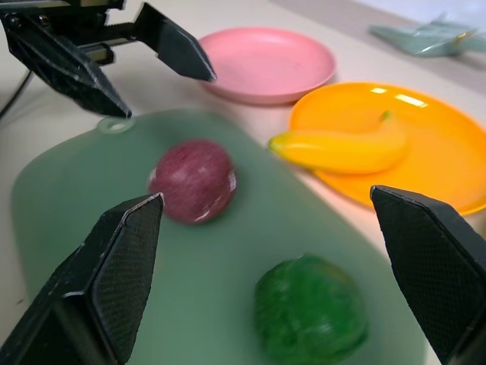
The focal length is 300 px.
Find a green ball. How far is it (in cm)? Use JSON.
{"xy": [310, 320], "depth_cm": 13.0}
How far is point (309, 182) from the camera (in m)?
0.26
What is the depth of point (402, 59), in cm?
45.4
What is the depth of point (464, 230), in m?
0.07
